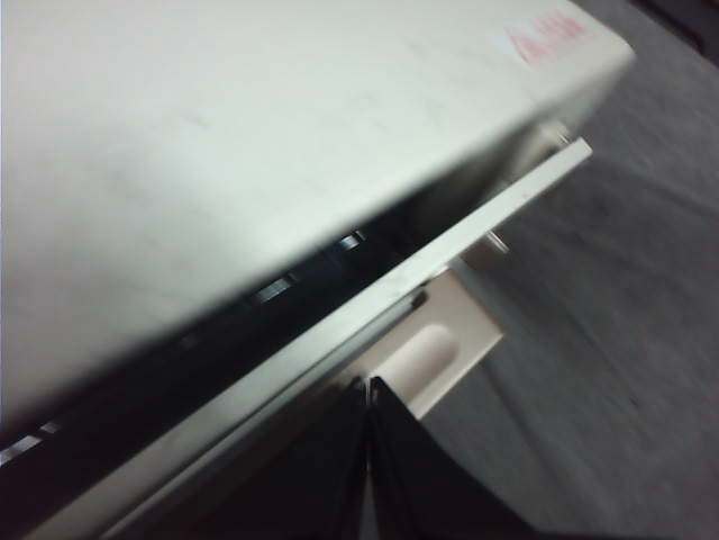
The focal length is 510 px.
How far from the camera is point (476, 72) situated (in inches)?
6.95

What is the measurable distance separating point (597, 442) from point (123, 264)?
0.340m

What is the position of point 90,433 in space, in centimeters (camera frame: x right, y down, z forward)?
(-7.3, 4.3, 13.4)

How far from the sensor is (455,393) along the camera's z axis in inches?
13.53

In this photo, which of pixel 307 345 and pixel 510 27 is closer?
pixel 307 345

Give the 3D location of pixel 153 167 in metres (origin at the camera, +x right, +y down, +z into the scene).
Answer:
(-0.052, -0.025, 0.124)

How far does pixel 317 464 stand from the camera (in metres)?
0.081

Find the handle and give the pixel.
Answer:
(434, 354)

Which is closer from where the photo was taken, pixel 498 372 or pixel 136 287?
pixel 136 287

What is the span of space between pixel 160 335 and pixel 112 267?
0.059 ft

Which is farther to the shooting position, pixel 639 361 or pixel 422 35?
pixel 639 361

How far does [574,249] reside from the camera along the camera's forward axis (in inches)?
17.41

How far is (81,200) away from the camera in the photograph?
115 millimetres

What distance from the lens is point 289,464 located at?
0.269 ft

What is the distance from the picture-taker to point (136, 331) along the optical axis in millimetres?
105

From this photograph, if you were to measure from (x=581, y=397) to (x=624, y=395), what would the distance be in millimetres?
37

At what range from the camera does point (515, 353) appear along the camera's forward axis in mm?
372

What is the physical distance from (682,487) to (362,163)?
1.142ft
